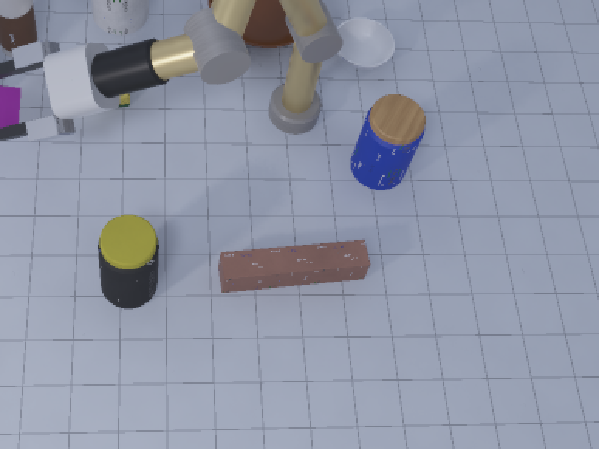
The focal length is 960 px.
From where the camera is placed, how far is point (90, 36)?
1.418m

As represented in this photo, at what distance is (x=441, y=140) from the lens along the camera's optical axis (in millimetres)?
1422

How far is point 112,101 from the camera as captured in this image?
108.1cm

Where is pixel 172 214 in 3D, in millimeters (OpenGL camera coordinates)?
(-173, 14, -1301)

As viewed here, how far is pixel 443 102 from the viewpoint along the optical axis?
1.454 meters

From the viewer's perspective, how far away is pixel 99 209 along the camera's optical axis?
128.8 centimetres

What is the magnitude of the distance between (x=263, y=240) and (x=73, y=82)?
0.370m

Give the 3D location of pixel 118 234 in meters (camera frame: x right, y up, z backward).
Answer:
(-0.214, -0.012, -1.130)

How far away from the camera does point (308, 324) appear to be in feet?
4.125

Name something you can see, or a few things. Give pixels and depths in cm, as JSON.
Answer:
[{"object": "jar", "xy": [129, 260], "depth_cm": 111.6}, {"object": "bottle", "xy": [13, 10], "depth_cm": 128.6}, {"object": "bowl", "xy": [366, 42], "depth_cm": 148.1}]

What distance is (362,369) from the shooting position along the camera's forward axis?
4.069 feet

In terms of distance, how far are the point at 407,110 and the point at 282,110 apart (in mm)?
191

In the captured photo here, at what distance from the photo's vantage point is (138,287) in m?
1.170

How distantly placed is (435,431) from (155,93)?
60.8cm
